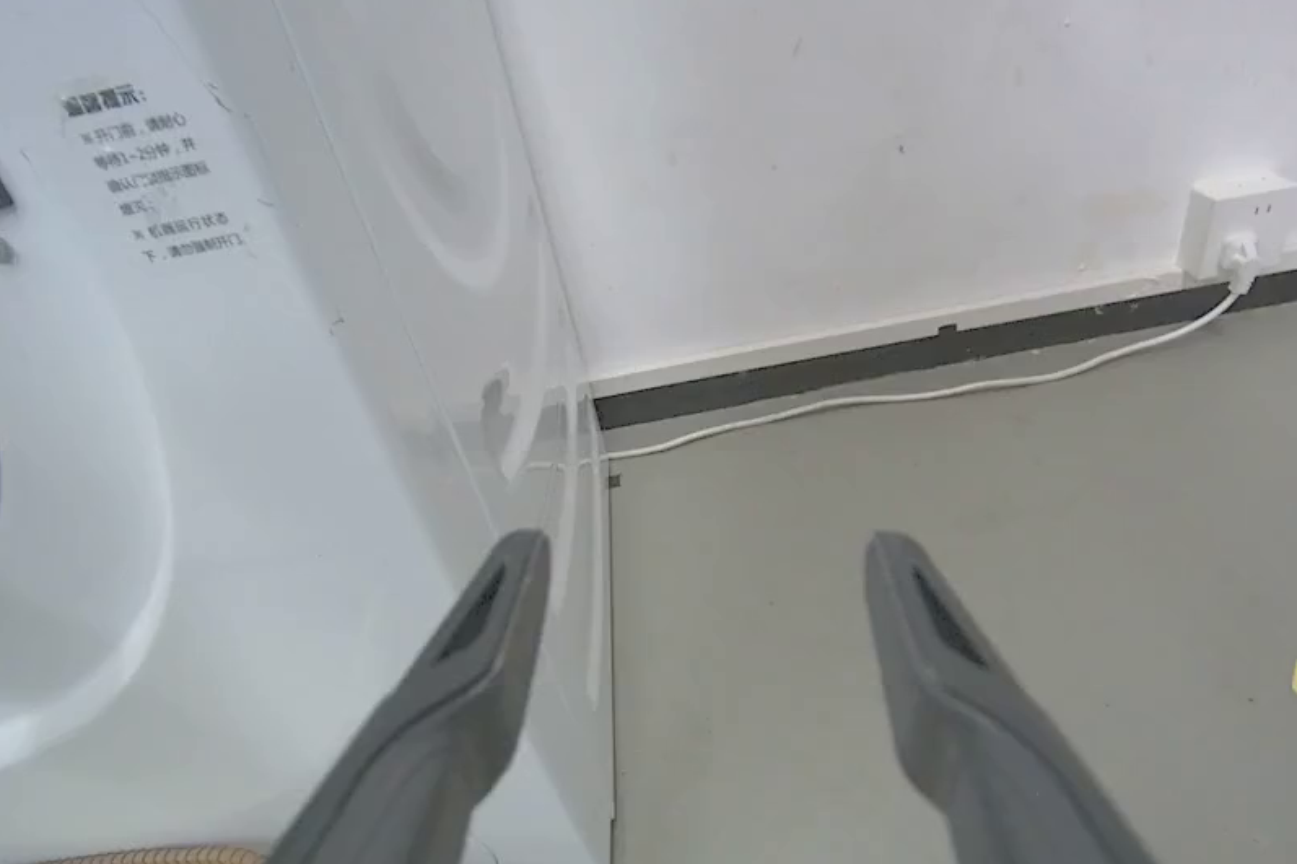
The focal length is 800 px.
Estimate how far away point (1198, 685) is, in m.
0.558
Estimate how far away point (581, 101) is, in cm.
69.5
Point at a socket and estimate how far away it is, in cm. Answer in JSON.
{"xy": [1240, 200], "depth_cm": 77.0}
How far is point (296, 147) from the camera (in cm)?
23.4
